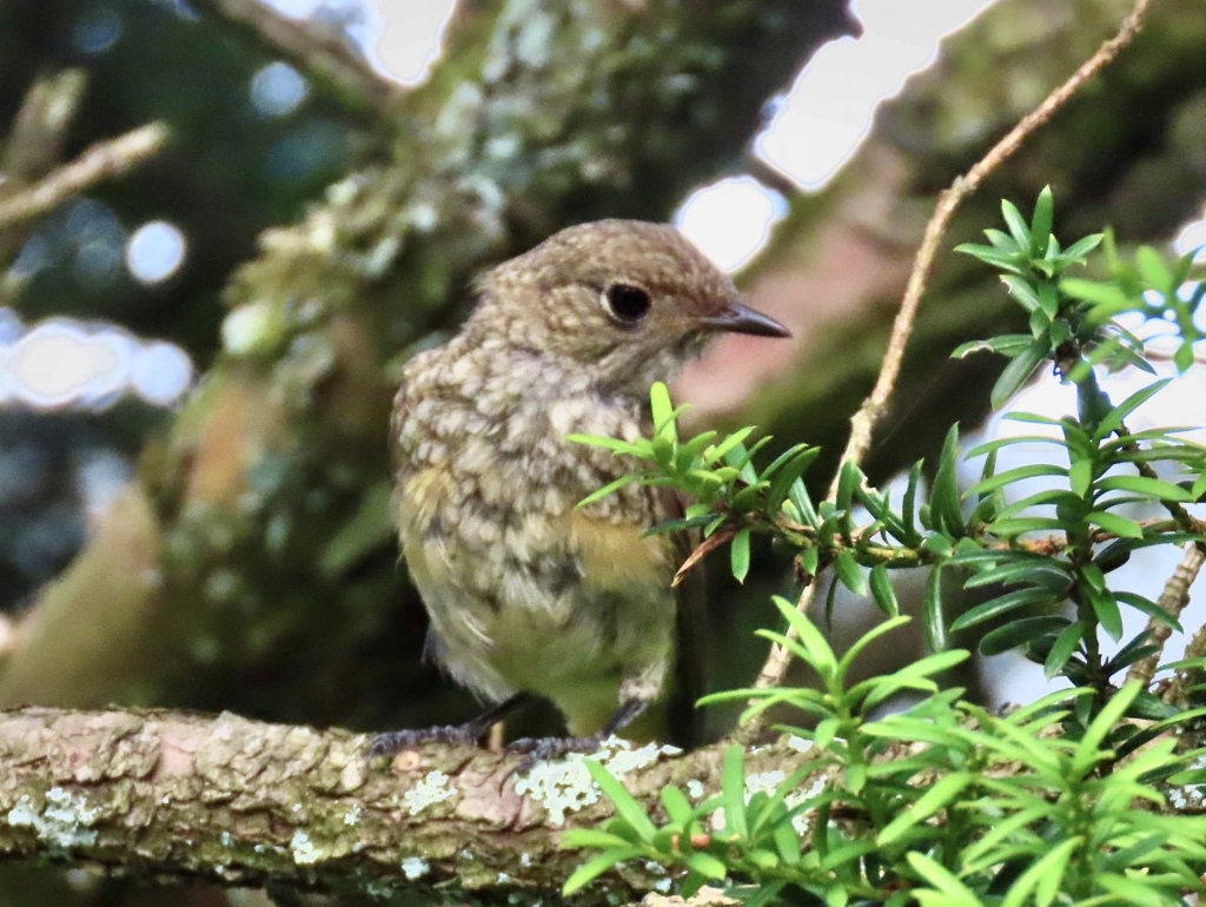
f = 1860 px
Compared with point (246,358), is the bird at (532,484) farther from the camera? no
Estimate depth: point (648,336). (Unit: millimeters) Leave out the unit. 354
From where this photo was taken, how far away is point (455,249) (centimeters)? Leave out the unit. 39.6
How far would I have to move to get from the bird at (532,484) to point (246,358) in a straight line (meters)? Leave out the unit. 0.093
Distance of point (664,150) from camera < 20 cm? no
